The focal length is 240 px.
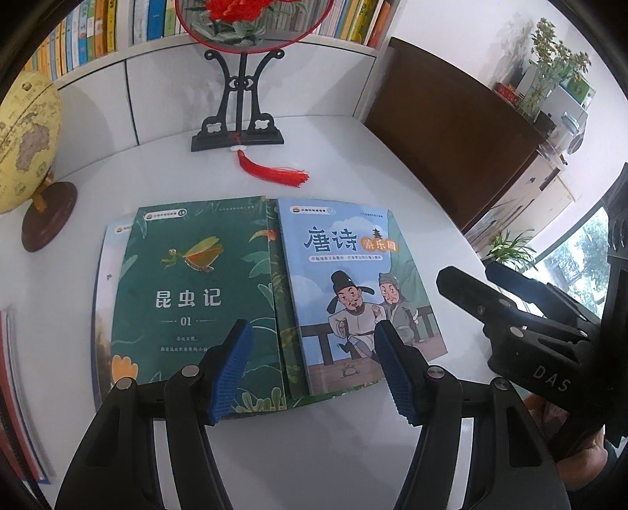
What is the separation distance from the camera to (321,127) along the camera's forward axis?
0.443m

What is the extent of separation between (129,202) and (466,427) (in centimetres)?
53.3

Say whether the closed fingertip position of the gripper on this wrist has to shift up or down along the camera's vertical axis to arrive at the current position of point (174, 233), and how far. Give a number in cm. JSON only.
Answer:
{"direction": "up", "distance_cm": 6.5}

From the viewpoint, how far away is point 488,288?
10.2 cm

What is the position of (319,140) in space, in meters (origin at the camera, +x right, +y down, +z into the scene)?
(0.016, -0.227, 0.412)

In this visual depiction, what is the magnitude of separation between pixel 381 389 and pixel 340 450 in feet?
0.244

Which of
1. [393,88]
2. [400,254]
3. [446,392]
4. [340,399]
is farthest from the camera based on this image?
[393,88]

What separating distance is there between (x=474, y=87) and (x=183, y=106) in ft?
1.634

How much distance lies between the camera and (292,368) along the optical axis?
0.635 feet

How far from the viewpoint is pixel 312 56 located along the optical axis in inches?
13.11

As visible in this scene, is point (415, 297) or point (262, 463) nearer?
point (262, 463)

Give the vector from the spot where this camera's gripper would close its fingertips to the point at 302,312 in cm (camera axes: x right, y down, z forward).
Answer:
(-0.8, 1.2, 8.5)

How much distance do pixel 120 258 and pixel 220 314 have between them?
141mm

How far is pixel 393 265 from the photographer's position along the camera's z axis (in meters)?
0.278

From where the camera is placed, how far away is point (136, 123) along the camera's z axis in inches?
11.11

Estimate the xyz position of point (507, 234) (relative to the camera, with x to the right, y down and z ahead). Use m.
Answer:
(1.244, -0.172, 1.148)

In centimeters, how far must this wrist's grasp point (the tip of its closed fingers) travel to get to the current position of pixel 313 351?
8.1

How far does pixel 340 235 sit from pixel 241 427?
0.737ft

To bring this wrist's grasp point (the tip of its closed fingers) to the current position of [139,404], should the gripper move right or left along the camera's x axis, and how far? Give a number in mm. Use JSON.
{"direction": "left", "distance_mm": 56}

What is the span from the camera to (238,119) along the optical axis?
0.321m

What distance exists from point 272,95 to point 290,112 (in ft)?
0.203

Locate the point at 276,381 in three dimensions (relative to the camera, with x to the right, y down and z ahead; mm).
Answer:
(-28, 98, 177)

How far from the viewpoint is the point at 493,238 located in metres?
1.217

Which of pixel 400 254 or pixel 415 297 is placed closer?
pixel 415 297

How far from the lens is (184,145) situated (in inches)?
13.08

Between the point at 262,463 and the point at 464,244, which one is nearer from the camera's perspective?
the point at 262,463

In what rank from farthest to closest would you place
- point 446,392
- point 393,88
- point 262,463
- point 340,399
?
1. point 393,88
2. point 340,399
3. point 262,463
4. point 446,392
